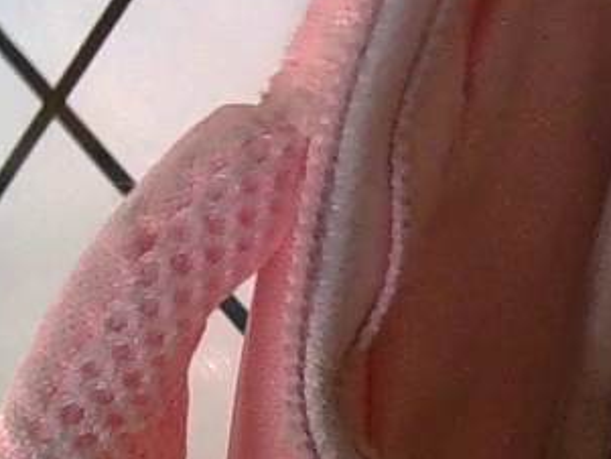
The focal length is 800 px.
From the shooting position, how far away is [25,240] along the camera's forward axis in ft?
0.558

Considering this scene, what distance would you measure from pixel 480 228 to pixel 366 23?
0.028 meters

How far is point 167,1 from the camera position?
153mm

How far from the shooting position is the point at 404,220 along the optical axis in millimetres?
74

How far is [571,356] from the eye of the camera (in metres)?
0.091

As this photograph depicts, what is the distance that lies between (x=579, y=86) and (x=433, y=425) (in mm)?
42

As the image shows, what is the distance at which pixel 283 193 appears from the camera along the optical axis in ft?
0.259

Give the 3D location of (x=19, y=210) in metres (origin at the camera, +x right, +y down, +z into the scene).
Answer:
(-0.059, -0.004, 0.171)

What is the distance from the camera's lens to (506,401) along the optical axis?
9.2 centimetres

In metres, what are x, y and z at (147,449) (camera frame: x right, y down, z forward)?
(-0.016, 0.022, 0.081)

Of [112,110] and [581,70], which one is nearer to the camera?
[581,70]

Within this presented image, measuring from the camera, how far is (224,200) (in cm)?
7.8

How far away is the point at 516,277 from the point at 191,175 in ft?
0.126

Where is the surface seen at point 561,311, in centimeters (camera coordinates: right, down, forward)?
(3.0, 1.0, 9.2)

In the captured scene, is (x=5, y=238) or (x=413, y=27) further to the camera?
(x=5, y=238)

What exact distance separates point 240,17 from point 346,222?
0.083 m

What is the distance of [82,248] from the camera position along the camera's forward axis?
0.163 m

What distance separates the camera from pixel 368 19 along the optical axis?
72 millimetres

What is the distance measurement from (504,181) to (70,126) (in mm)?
103

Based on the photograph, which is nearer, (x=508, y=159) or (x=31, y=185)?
(x=508, y=159)
